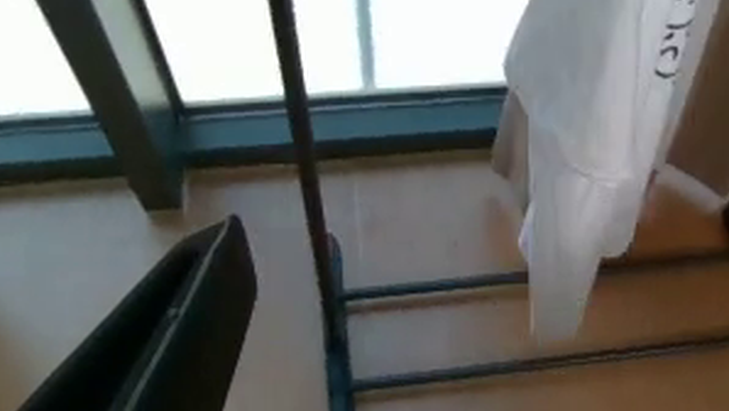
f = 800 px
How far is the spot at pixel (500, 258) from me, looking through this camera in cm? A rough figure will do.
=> 142 centimetres
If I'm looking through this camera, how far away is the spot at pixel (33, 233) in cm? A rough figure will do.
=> 148 centimetres
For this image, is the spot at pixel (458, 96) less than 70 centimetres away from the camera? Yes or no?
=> no
